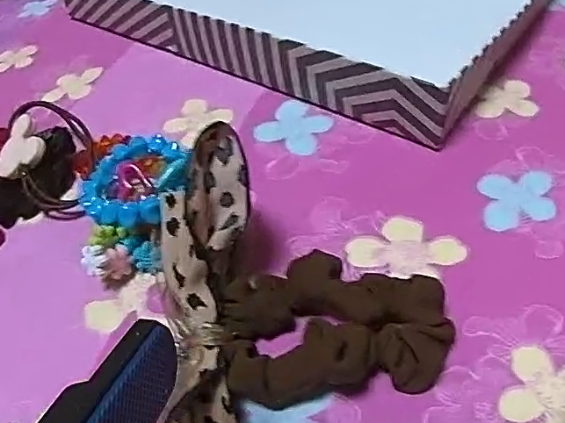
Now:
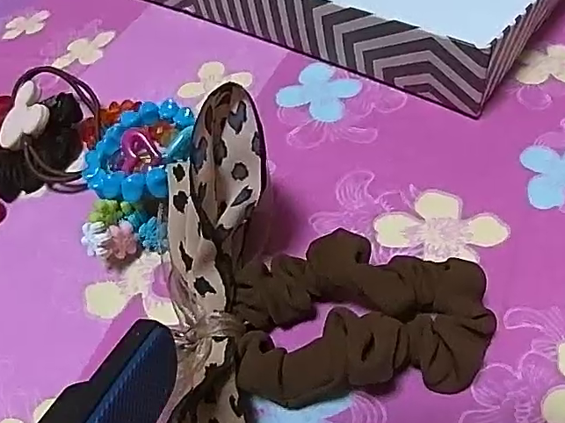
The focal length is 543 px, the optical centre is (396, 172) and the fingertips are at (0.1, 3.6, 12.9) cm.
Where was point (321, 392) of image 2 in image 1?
[301, 393]
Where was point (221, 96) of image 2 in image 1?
[210, 133]
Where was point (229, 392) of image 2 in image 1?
[221, 393]
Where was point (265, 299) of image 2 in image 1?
[250, 312]
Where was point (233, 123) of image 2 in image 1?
[220, 156]
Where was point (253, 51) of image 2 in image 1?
[232, 88]
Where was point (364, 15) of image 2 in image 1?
[335, 57]
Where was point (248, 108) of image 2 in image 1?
[234, 143]
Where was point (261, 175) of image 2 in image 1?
[246, 202]
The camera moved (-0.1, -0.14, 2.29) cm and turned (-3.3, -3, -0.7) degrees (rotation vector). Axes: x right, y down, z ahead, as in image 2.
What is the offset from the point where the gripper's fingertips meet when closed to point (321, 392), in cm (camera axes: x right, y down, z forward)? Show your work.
Match in image 1: (301, 393)
Lens distortion: large, but it has little effect on this depth
With the camera's turn undone = (301, 393) rotated by (3.3, 3, 0.7) degrees = (329, 355)
Shift in y = 355 - 392 = -37 px
Pixels from centre = 355 - 172 = 183 px
Depth = (focal length · move down - pixels from centre · move ahead) / shift = (543 · (-0.14) - 183 · 2.29) / (-37) = (-76.02 - 419.07) / (-37) = -495.09 / (-37) = 13.4 cm
Right of the camera ≈ -2.0 cm
Down from the camera ≈ 5.8 cm
Offset = (right, down, depth) - fingertips = (-2.0, 5.8, 13.4) - (0.1, 3.6, 12.9) = (-2.1, 2.2, 0.5) cm
Would the fingertips close on that exact spot? no
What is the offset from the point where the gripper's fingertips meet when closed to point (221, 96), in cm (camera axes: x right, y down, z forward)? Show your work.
Match in image 1: (210, 133)
Lens distortion: small
With the camera's turn undone = (210, 133) rotated by (3.3, 3, 0.7) degrees = (241, 100)
Shift in x = 241 - 221 = 20 px
Pixels from centre = 241 - 396 = -155 px
Depth = (focal length · move right - pixels from centre · move ahead) / shift = (543 · (-0.1) - (-155) · 2.29) / 20 = (-54.3 - (-354.95)) / 20 = 300.65 / 20 = 15.0 cm
Right of the camera ≈ -5.1 cm
Down from the camera ≈ -2.2 cm
Offset = (right, down, depth) - fingertips = (-5.1, -2.2, 15.0) - (0.1, 3.6, 12.9) = (-5.2, -5.8, 2.1) cm
Would the fingertips close on that exact spot? no
